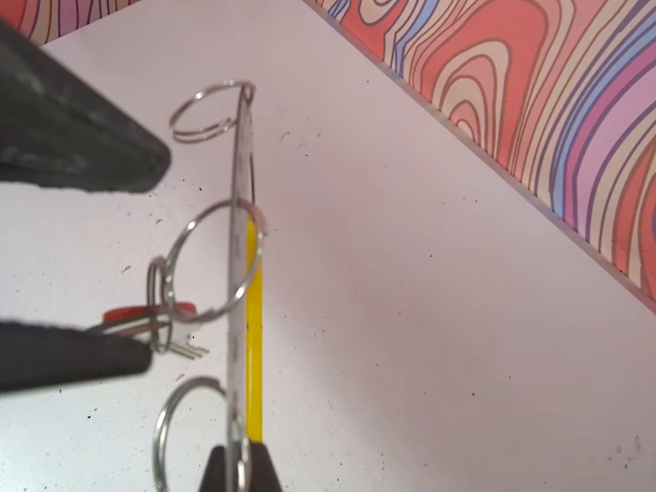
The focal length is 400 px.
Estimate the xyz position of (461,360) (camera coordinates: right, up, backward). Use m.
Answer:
(0.137, -0.118, -0.484)

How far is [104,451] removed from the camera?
32.3 cm

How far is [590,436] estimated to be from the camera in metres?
0.50

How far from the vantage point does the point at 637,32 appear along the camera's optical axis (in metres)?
0.50

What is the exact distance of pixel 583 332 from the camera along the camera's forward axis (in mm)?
554

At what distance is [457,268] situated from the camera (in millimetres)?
534

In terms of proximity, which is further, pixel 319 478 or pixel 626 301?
pixel 626 301

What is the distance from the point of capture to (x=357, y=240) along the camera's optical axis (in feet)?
1.65

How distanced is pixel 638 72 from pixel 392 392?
41.5 cm

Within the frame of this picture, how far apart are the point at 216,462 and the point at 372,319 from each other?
39.2 cm

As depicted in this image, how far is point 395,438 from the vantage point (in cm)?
42.4

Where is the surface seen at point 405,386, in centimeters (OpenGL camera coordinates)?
(7.4, -13.9, -44.9)

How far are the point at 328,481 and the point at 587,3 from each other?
0.54 meters

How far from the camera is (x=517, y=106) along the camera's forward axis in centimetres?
60.1

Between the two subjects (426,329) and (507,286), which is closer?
(426,329)

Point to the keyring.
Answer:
(243,165)

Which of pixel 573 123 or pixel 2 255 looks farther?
pixel 573 123

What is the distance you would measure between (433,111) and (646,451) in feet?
1.49
